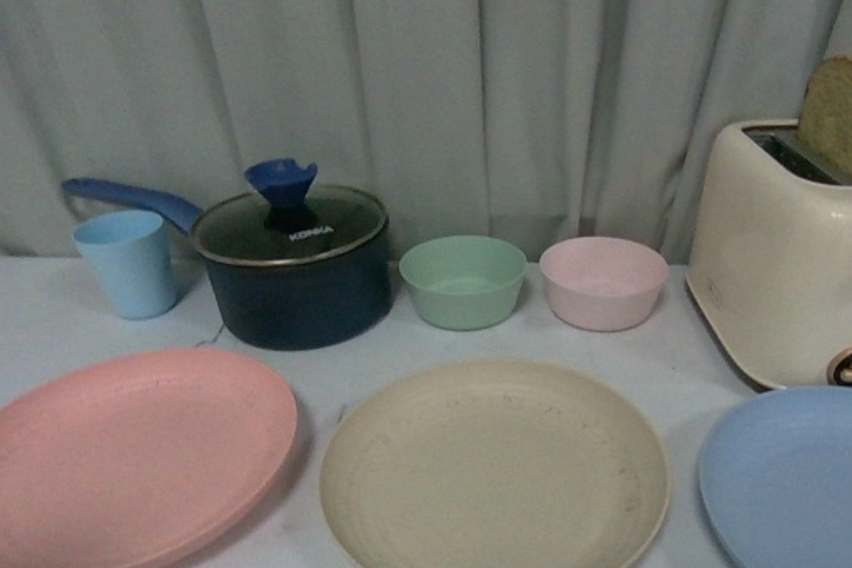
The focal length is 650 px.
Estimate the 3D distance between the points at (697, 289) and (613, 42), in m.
0.23
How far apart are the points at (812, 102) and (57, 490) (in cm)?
63.8
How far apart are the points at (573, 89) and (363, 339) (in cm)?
28.9
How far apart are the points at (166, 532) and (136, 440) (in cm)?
10.2
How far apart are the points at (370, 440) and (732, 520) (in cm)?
24.6
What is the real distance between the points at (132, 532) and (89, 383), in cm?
16.2
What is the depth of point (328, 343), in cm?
62.0
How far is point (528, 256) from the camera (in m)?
0.63
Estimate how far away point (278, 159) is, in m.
0.58
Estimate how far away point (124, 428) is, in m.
0.49
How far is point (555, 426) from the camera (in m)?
0.49
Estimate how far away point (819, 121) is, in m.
0.54
